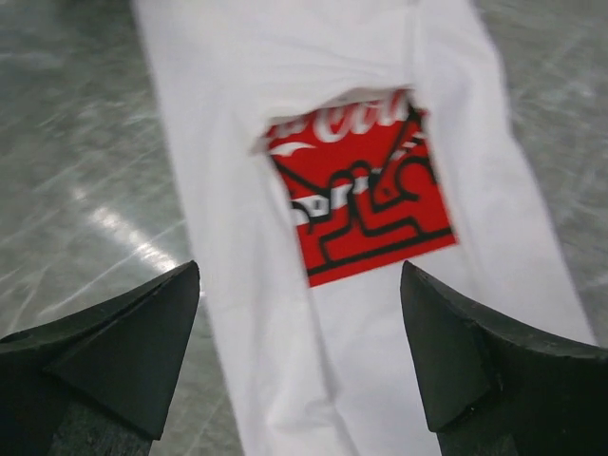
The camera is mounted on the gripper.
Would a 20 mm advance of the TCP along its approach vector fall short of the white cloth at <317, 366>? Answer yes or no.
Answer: yes
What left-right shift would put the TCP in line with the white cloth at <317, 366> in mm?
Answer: right: 11 mm
